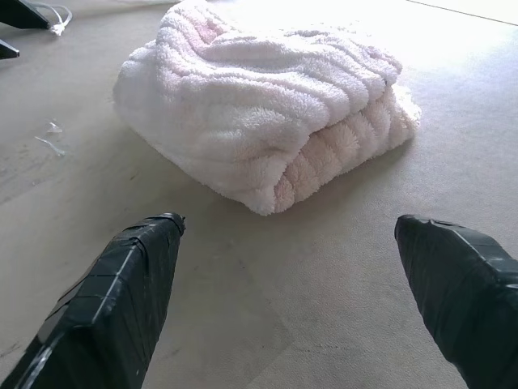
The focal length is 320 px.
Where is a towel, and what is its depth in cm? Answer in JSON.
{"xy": [259, 114], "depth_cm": 12.6}
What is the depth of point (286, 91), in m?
0.128
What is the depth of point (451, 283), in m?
0.072
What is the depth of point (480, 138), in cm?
15.9
